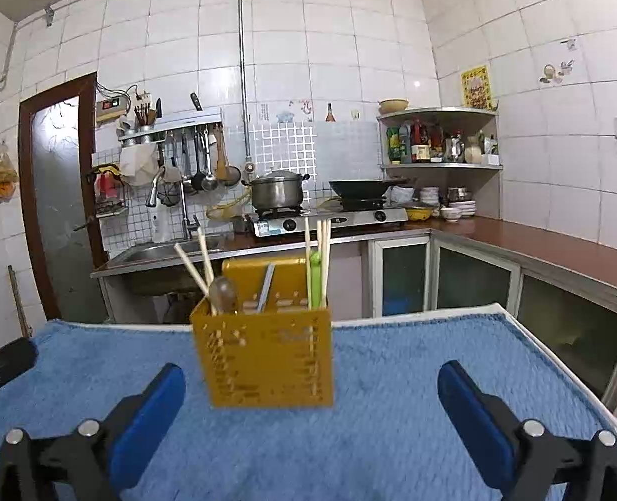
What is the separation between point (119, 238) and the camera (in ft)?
5.160

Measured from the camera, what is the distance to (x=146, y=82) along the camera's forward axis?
1424 mm

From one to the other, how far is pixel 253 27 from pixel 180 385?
201.5 centimetres

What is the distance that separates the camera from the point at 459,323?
496 mm

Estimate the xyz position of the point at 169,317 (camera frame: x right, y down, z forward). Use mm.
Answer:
(-824, 382, 1657)

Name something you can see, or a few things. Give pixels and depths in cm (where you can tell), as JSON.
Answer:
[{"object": "brown counter", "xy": [583, 250]}, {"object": "sink", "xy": [158, 253]}, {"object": "wok", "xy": [366, 188], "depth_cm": 143.4}, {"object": "grey utensil", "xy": [267, 288], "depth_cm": 36.8}, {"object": "table", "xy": [483, 353], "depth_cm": 39.5}, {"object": "spoon", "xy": [223, 292], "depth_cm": 36.4}]

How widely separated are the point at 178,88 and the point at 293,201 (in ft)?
3.271

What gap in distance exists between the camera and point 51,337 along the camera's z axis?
49.7cm

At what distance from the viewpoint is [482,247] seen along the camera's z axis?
1.033 m

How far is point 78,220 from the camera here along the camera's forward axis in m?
1.505

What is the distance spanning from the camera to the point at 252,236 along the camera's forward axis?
1438mm

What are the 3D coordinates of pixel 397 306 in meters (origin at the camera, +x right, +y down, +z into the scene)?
(0.430, 0.265, 1.427)

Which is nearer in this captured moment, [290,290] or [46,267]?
[290,290]

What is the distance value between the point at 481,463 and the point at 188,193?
66.68 inches

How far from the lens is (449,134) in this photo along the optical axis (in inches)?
67.45

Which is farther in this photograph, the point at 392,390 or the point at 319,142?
the point at 319,142

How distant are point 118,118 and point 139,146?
307 mm

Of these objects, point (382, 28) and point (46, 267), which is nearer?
point (46, 267)
